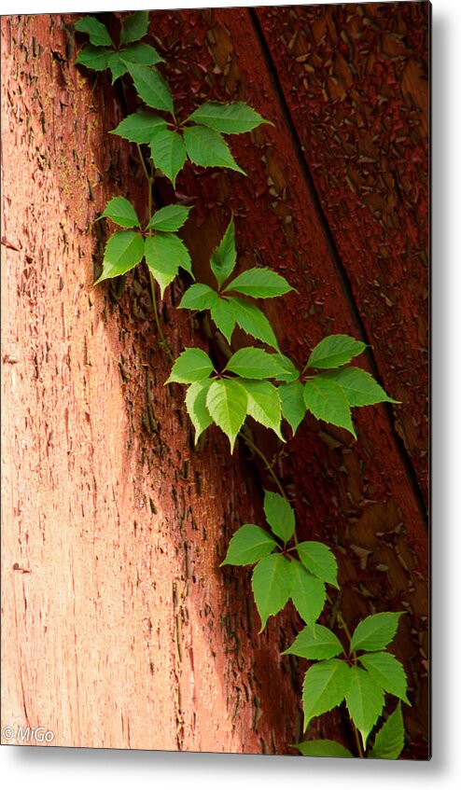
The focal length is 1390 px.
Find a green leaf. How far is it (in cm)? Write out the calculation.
Location: (228, 117)
Edge pixels: (190, 115), (269, 121)
Size in pixels = √((269 - 190)² + (121 - 115)²) = 79 px
Real size ≈ 6.2 cm
Depth = focal length × real size / size in pixels = 1390 × 6.2 / 79 = 109.1 cm
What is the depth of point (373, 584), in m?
1.103
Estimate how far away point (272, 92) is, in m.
1.103
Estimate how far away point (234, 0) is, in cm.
110.9
